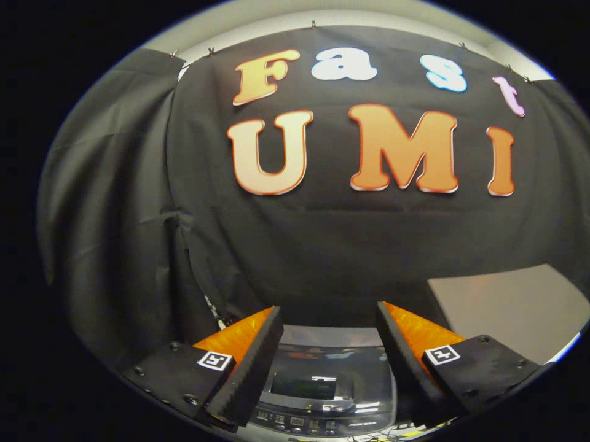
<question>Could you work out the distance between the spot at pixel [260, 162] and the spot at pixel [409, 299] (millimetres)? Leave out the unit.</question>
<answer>797</answer>
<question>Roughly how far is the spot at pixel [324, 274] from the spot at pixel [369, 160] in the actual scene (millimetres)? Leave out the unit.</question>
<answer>473</answer>
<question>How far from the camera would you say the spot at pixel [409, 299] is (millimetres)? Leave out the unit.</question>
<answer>612</answer>
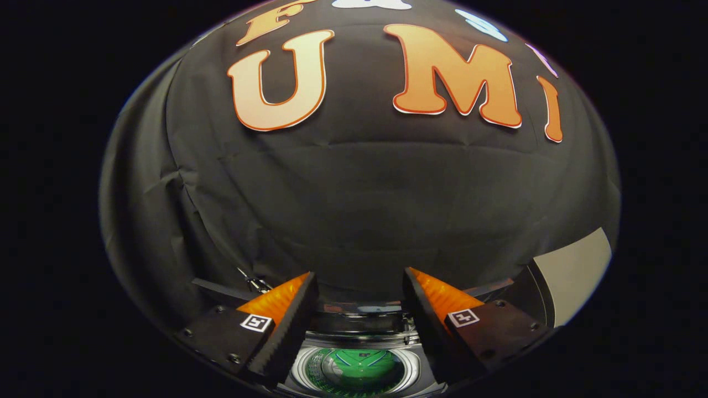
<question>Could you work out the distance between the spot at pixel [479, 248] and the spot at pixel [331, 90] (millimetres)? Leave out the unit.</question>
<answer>705</answer>
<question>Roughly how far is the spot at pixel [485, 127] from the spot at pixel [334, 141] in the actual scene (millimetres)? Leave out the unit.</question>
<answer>366</answer>
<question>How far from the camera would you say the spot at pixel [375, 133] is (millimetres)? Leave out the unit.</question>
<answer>361</answer>
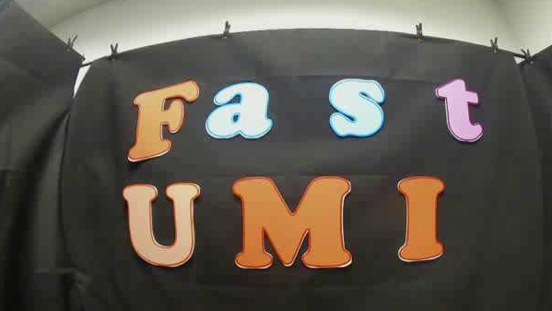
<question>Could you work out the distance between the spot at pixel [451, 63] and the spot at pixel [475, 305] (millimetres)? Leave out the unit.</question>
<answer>1079</answer>
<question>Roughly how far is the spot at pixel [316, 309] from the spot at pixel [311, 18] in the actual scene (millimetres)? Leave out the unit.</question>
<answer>1443</answer>
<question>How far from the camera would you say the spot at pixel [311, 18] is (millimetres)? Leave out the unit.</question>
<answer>1344</answer>
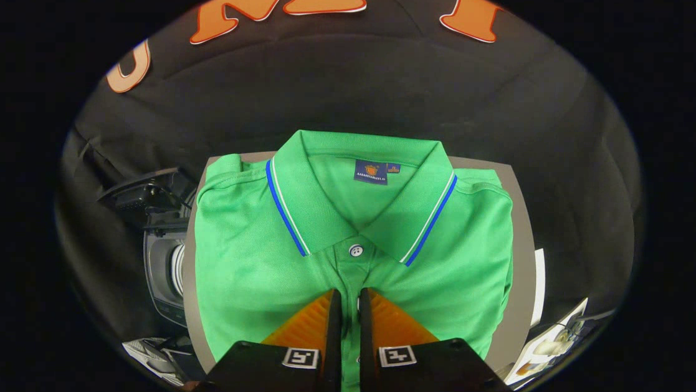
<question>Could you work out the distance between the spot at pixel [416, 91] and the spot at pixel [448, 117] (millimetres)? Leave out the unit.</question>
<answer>131</answer>
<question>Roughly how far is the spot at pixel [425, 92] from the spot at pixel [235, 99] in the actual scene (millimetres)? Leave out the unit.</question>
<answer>476</answer>
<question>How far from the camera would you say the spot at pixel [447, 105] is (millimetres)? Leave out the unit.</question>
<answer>423</answer>
